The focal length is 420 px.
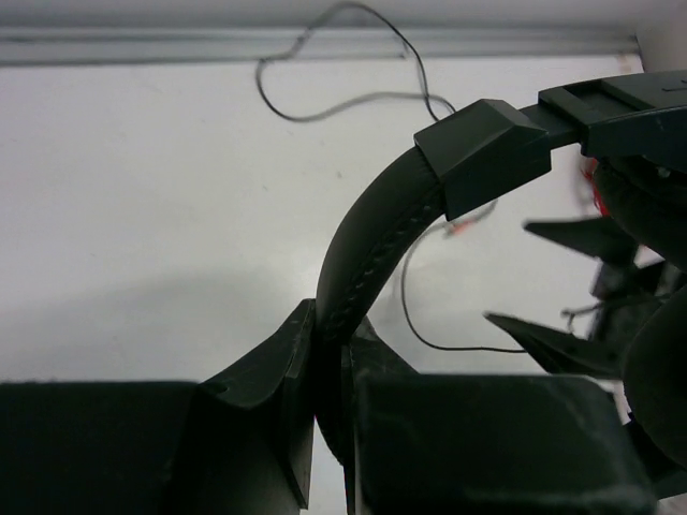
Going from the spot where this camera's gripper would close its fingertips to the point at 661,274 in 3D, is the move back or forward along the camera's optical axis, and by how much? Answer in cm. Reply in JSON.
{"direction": "forward", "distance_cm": 15.8}

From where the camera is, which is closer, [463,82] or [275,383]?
[275,383]

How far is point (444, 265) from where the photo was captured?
0.582 m

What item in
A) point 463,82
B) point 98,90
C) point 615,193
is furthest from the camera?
point 463,82

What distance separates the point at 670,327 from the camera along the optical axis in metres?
0.141

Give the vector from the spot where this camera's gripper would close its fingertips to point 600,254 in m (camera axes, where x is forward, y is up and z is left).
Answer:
(0.218, 0.024, -0.231)

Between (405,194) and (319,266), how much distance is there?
0.437 meters

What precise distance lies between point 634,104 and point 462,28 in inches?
26.66

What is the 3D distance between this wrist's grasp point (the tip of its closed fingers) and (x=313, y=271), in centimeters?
37.6

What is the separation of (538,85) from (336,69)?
34.5 centimetres

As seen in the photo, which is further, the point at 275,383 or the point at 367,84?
the point at 367,84

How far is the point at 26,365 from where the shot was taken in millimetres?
421

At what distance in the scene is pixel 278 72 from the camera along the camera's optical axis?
545mm

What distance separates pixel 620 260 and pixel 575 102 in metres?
0.311

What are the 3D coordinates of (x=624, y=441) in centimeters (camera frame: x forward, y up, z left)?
(3.2, -1.4, -2.1)

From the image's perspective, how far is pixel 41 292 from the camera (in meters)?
0.433

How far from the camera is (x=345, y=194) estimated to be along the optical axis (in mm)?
550

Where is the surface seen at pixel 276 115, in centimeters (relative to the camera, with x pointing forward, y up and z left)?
(53.5, 18.9, 9.0)

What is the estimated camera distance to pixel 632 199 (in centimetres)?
11.0

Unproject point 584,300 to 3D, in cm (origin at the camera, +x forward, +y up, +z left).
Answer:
(64.8, -5.9, -37.1)

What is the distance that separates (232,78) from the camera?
0.525 metres

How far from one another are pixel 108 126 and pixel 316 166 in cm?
24.4

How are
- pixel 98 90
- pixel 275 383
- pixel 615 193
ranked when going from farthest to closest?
pixel 98 90, pixel 615 193, pixel 275 383

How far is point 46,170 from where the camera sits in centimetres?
44.8

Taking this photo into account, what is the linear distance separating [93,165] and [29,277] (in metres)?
0.136

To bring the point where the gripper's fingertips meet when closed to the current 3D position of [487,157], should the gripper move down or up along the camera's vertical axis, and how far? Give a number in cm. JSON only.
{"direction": "up", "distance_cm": 3.8}
